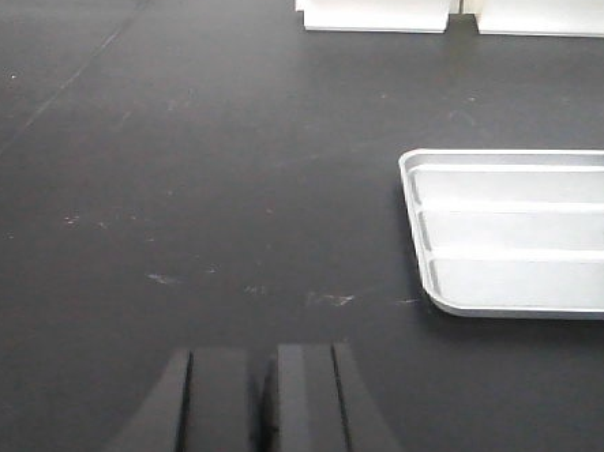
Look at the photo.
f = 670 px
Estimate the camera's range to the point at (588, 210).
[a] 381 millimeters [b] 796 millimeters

[a] 381 millimeters

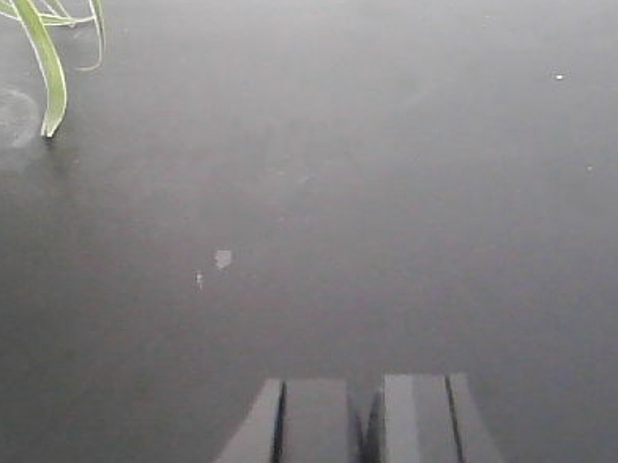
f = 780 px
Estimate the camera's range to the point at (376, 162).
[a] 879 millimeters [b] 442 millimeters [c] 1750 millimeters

[b] 442 millimeters

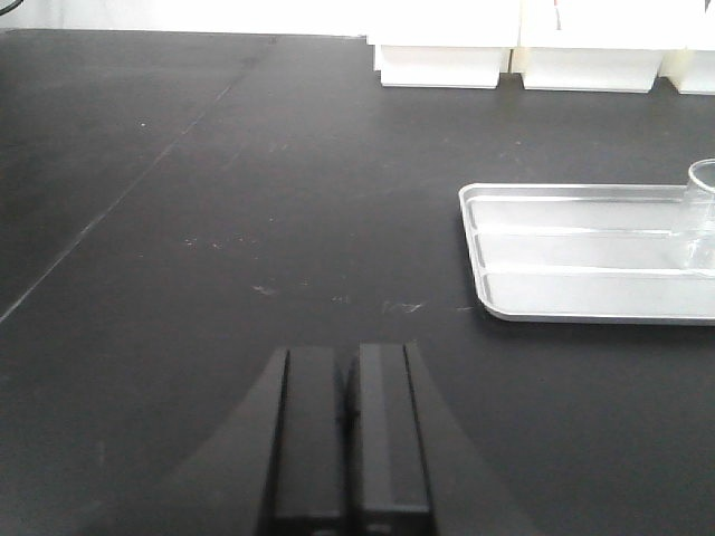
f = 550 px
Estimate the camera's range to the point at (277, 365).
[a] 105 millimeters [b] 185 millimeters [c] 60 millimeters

[a] 105 millimeters

